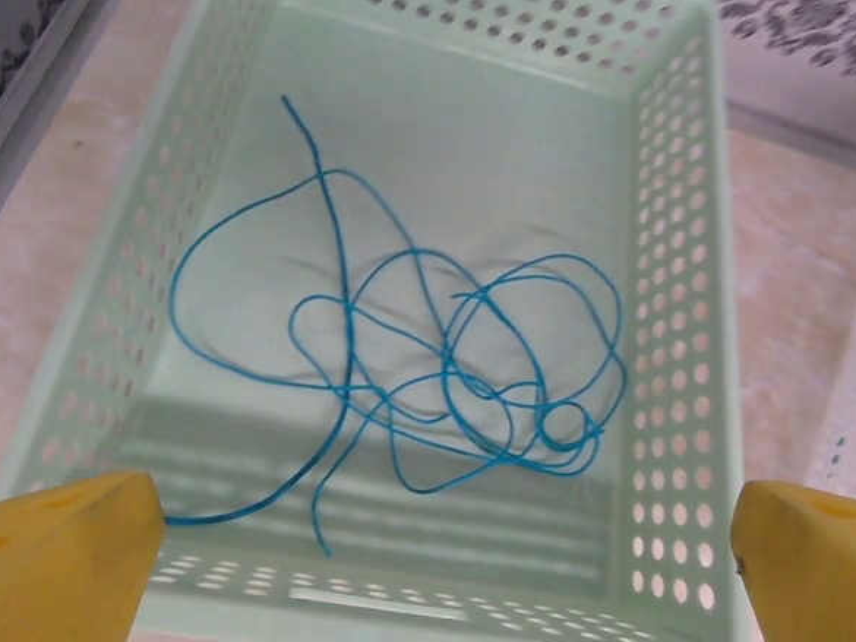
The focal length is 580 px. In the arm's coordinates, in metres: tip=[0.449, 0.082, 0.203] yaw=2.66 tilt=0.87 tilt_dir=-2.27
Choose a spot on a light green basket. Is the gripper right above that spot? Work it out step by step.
Light green basket: pixel (547, 101)
Spot straight below the gripper: (346, 520)
Gap right in the image ≈ 0.110 m
Gap up in the image ≈ 0.249 m
Image right, in the arm's axes = (cos(yaw), sin(yaw)) = (cos(2.66), sin(2.66)) = (-0.886, 0.463)
Image up, in the arm's axes = (-sin(yaw), cos(yaw)) = (-0.463, -0.886)
Move = gap right × image right + gap up × image up = 0.110 × (-0.886, 0.463) + 0.249 × (-0.463, -0.886) = (-0.213, -0.170) m
New position = tip + move = (0.449, 0.082) + (-0.213, -0.170) = (0.236, -0.088) m
Distance to move = √((-0.213)² + (-0.170)²) = 0.273 m
Lined up (within 0.02 m)? 0.273 ≥ 0.02, so no
